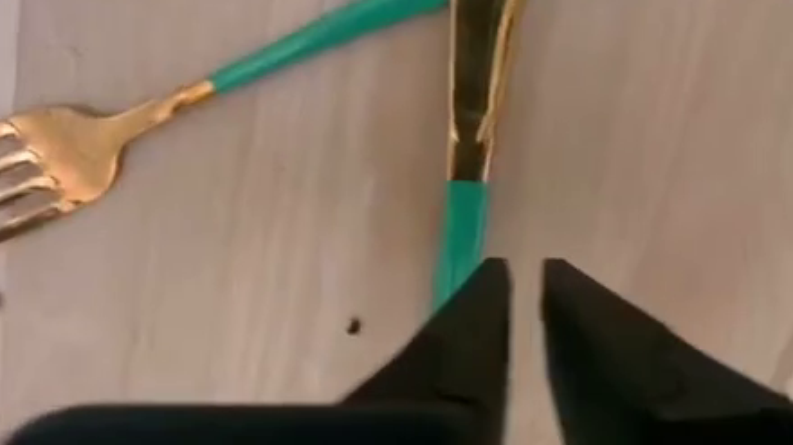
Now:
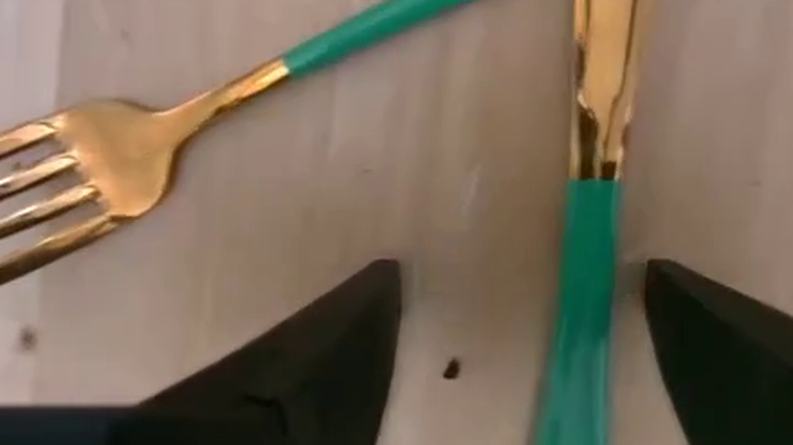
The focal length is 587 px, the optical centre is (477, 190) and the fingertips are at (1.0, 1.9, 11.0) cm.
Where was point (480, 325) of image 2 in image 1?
[374, 294]
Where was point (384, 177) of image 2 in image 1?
[297, 175]
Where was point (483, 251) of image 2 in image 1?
[376, 237]
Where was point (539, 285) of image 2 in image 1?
[419, 264]
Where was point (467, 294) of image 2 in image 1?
[364, 271]
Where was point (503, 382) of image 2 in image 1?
[391, 339]
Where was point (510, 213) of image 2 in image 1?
[398, 207]
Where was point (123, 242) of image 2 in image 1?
[78, 222]
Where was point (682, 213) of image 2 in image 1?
[538, 207]
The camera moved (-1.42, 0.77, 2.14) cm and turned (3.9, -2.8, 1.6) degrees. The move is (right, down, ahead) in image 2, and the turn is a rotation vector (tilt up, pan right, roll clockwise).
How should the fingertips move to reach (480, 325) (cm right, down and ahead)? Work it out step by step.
Match in image 1: (374, 294)
Lens distortion: small
Without the rotation = (374, 294) rotated by (-3.9, 2.8, -1.6) degrees = (406, 337)
Shift in x = 406 - 480 = -74 px
Pixels from centre = 406 - 477 = -71 px
Depth = (focal length · move right - pixels from centre · move ahead) / shift = (587 · (-1.42) - (-71) · 2.14) / (-74) = (-833.54 - (-151.94)) / (-74) = -681.6 / (-74) = 9.2 cm
Right of the camera = (x - centre x) · depth / focal length = (480 - 477) · 9.2 / 587 = 0.0 cm
Down from the camera = (y - centre y) · depth / focal length = (325 - 190) · 9.2 / 587 = 2.1 cm
From the fingertips = (right, down, depth) - fingertips = (0.0, 2.1, 9.2) - (1.0, 1.9, 11.0) = (-1.0, 0.2, -1.8) cm
Between the fingers? yes
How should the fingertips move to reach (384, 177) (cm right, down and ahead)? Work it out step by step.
Match in image 1: (297, 175)
Lens distortion: small
Without the rotation = (297, 175) rotated by (-3.9, 2.8, -1.6) degrees = (328, 219)
Shift in x = 328 - 384 = -56 px
Pixels from centre = 328 - 477 = -149 px
Depth = (focal length · move right - pixels from centre · move ahead) / shift = (587 · (-1.42) - (-149) · 2.14) / (-56) = (-833.54 - (-318.86)) / (-56) = -514.68 / (-56) = 9.2 cm
Right of the camera = (x - centre x) · depth / focal length = (384 - 477) · 9.2 / 587 = -1.5 cm
Down from the camera = (y - centre y) · depth / focal length = (177 - 190) · 9.2 / 587 = -0.2 cm
From the fingertips = (right, down, depth) - fingertips = (-1.5, -0.2, 9.2) - (1.0, 1.9, 11.0) = (-2.5, -2.1, -1.8) cm
Between the fingers? no
